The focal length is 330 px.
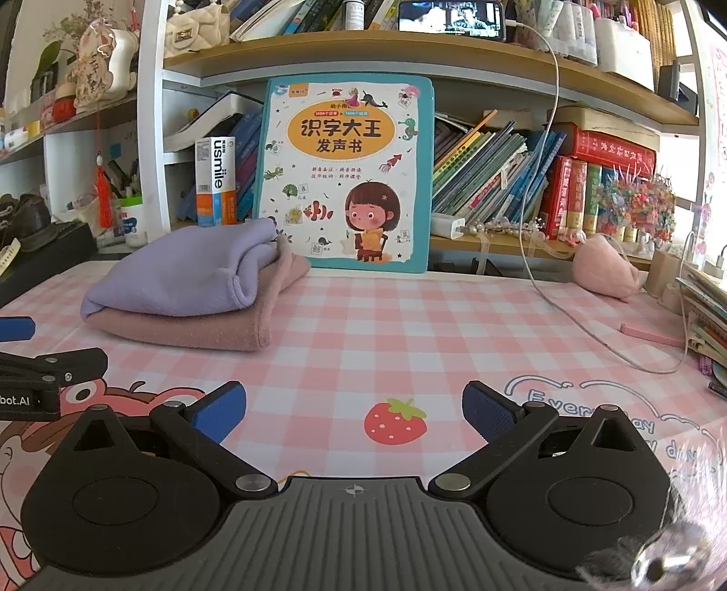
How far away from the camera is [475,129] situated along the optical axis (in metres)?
0.427

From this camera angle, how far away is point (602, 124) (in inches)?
15.47

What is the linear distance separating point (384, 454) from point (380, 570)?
5.74 inches

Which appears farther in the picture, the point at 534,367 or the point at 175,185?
the point at 175,185

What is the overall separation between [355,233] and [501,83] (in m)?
0.364

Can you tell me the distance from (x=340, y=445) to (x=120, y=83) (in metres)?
0.634

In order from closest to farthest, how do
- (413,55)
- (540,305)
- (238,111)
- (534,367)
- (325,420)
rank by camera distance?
1. (325,420)
2. (534,367)
3. (540,305)
4. (413,55)
5. (238,111)

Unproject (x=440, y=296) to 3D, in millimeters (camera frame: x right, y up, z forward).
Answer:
(99, 8, 372)

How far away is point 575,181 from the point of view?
0.450 m

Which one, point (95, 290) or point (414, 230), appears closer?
point (95, 290)

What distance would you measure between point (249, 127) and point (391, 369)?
455mm

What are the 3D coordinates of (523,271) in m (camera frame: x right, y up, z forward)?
(0.248, 0.046, 0.447)

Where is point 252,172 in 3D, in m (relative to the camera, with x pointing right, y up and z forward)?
(-0.162, 0.211, 0.509)

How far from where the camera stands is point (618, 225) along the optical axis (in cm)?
42.9

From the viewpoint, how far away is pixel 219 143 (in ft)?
1.461

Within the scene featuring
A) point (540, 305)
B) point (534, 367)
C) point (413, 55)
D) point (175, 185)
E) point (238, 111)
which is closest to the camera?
point (534, 367)

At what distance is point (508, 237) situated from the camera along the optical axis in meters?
0.458

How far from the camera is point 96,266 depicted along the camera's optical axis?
1.561ft

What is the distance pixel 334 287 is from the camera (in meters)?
0.391

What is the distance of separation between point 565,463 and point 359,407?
164 mm

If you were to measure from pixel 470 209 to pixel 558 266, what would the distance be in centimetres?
16.1

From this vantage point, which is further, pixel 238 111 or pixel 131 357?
pixel 238 111

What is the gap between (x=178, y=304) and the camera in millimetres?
251
